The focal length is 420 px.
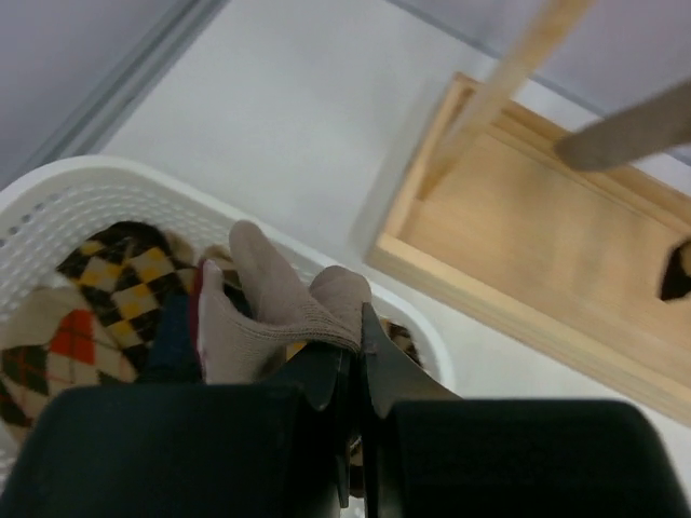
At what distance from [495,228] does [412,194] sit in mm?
121

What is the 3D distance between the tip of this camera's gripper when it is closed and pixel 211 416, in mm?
117

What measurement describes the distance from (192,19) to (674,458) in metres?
0.705

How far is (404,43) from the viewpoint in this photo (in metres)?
0.530

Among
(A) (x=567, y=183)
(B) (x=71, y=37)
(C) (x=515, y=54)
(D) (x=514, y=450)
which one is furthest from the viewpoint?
(A) (x=567, y=183)

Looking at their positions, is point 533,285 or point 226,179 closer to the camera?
point 226,179

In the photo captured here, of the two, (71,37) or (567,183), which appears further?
(567,183)

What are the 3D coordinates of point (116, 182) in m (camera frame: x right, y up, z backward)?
(-0.181, 0.059, -0.323)

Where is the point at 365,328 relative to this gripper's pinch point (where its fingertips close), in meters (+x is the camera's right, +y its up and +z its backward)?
(0.003, 0.000, 0.032)

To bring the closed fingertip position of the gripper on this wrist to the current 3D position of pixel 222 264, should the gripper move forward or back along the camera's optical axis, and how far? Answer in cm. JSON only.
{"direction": "forward", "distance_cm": 19.5}

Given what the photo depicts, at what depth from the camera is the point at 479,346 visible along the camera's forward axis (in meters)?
0.417

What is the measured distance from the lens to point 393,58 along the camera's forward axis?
1.700 feet

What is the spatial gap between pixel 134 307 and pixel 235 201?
0.142 m

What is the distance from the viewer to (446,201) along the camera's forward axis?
0.460 m

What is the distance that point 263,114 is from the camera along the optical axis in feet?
1.483

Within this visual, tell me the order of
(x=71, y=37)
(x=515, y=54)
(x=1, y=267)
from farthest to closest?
1. (x=71, y=37)
2. (x=1, y=267)
3. (x=515, y=54)

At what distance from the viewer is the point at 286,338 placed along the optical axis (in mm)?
112

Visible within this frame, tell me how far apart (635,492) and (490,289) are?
0.369 meters

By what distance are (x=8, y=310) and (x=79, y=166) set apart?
0.120 m

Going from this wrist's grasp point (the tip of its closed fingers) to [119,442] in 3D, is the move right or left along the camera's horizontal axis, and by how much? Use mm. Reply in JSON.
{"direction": "left", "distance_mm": 19}

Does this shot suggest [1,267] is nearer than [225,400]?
No

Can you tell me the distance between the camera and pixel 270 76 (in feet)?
1.543

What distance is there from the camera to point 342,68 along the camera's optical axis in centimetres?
49.6

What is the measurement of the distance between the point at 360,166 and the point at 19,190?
29.7 cm

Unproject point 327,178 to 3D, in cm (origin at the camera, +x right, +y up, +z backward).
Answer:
(-2.5, 8.5, -44.3)

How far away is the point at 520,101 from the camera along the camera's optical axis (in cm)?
54.2

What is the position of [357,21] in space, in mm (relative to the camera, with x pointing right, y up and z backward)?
(9, 300, -527)
